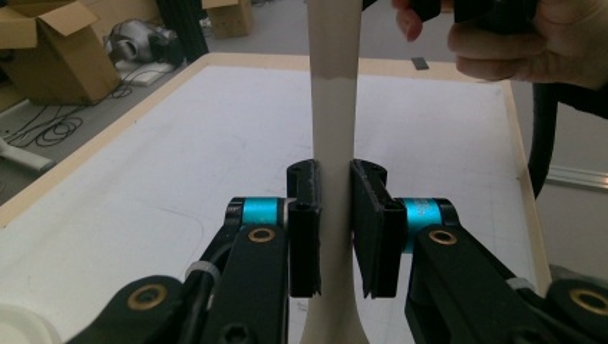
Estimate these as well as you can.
| the spot at (509, 158) distance from the spot at (55, 254) (cm) | 47 |
| the spot at (574, 172) camera range (cm) | 115 |
| the spot at (278, 66) or the spot at (55, 254) nearer camera | spot at (55, 254) |
| the spot at (125, 40) camera depth (cm) | 209 |
| the spot at (152, 69) to the spot at (278, 66) dist (cm) | 193 |
